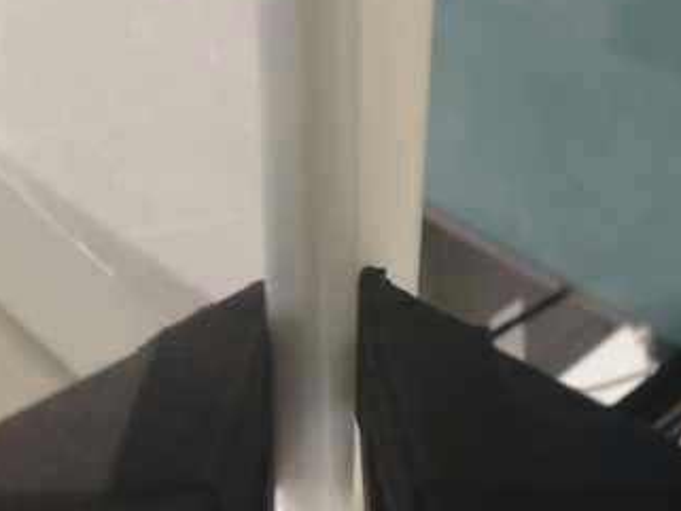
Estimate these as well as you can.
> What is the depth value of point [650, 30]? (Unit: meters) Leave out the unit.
0.532
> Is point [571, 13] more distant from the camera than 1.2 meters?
no
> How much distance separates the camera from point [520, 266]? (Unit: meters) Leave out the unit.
0.672
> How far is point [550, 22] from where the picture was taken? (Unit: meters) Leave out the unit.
0.573
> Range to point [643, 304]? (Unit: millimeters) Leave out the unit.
618
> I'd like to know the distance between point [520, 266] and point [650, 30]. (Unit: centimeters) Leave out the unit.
17.0
